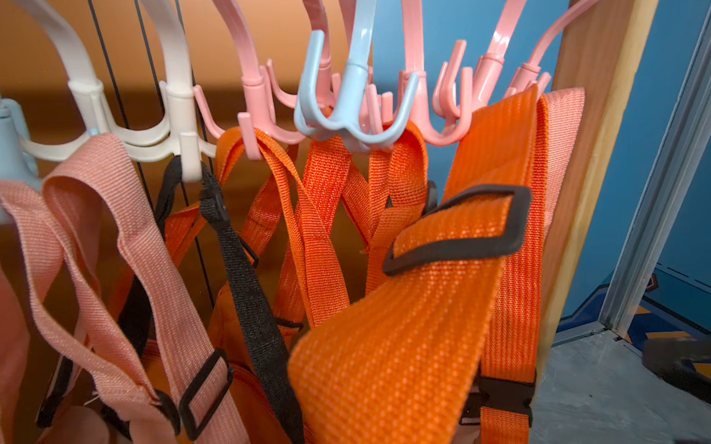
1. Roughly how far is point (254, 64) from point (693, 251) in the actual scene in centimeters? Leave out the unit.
82.4
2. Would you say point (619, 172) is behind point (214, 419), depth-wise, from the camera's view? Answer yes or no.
yes
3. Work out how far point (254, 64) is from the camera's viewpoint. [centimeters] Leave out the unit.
16.8
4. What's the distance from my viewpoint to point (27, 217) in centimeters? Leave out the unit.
13.3
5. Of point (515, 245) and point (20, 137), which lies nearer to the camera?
point (515, 245)
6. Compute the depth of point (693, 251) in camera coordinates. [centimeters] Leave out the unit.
59.1
